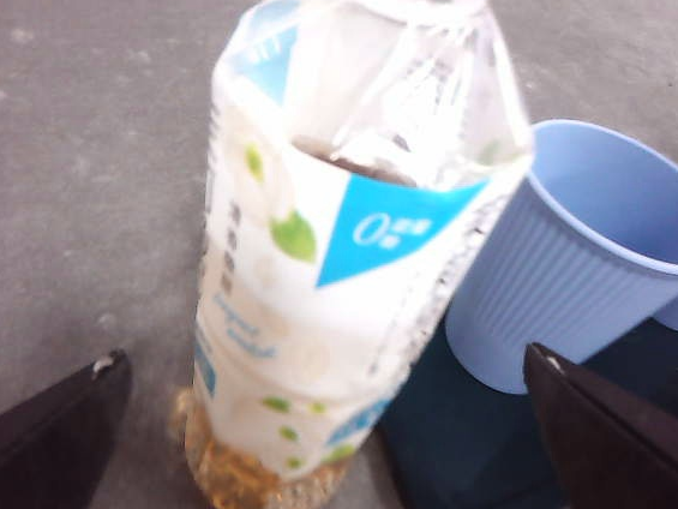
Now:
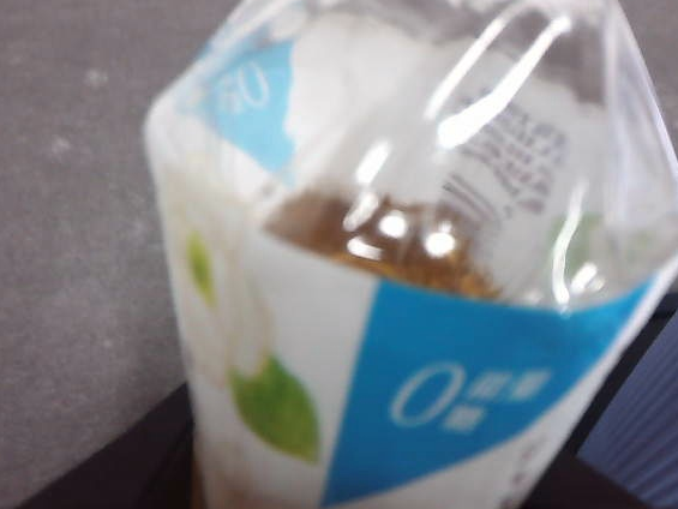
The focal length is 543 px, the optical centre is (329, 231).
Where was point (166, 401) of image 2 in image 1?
on the gripper
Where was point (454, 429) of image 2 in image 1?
on the gripper
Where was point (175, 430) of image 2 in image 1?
on the gripper
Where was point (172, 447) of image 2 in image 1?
on the gripper
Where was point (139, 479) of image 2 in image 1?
on the gripper
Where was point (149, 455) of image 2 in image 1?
on the gripper
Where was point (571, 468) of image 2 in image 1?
on the gripper
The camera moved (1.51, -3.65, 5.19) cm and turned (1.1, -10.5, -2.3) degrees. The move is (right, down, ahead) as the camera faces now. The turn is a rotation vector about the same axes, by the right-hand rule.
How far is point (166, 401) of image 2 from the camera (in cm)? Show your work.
Same point in image 1: it moves with the camera, so can't triangulate
Estimated depth ≈ 9.6 cm
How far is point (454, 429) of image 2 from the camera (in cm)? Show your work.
Same point in image 1: it moves with the camera, so can't triangulate
Estimated depth ≈ 8.7 cm
